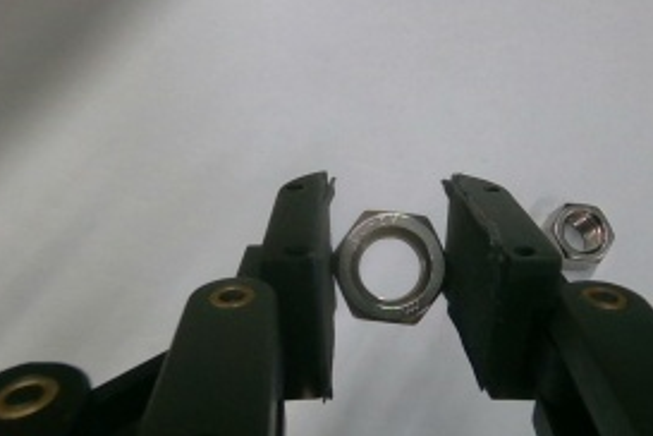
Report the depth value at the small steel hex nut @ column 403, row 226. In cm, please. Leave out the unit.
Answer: 9.1
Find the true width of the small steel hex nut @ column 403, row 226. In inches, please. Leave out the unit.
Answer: 0.8
